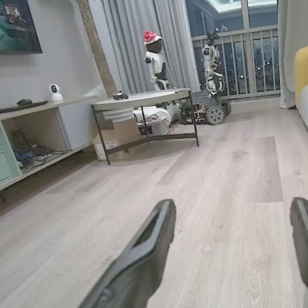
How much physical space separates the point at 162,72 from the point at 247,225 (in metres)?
2.591

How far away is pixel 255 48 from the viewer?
3.492 meters

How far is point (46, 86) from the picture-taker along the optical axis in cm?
263.3

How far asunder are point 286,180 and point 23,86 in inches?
78.45

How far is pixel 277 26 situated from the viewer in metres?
3.296

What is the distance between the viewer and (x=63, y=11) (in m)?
2.887

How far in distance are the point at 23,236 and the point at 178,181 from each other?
779 mm

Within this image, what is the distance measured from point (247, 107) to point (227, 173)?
2100mm

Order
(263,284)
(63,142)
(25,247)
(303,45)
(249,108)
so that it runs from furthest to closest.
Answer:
(249,108), (303,45), (63,142), (25,247), (263,284)

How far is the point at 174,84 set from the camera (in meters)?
3.716

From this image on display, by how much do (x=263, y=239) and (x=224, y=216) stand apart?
9.80 inches

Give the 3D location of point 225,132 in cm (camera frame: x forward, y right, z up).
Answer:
(266.0, 65.9, 19.6)

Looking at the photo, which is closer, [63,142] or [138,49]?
[63,142]

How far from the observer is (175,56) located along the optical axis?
3.622 metres

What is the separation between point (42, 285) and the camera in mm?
1099

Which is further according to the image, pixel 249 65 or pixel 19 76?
pixel 249 65

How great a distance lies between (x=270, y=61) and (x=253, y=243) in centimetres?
308.4

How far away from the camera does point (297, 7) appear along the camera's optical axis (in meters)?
2.950

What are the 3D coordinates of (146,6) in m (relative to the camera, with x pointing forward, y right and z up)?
(3.486, -0.066, 1.674)

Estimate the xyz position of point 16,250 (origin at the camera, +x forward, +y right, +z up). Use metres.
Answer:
(1.393, -0.555, -0.409)

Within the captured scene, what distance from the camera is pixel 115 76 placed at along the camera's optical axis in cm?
341.2

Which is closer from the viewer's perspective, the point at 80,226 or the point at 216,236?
the point at 216,236

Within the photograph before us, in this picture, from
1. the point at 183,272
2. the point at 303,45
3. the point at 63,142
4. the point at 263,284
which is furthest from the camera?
the point at 303,45
